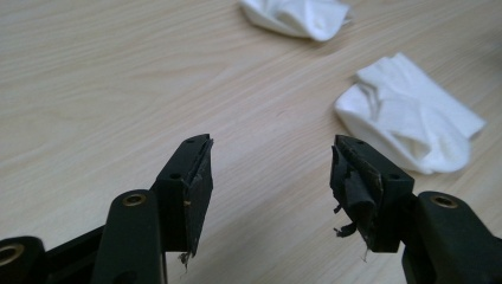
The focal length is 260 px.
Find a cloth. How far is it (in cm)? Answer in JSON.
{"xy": [398, 111], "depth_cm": 17.6}
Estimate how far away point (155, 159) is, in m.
0.148
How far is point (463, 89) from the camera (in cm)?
21.7
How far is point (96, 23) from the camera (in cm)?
20.6
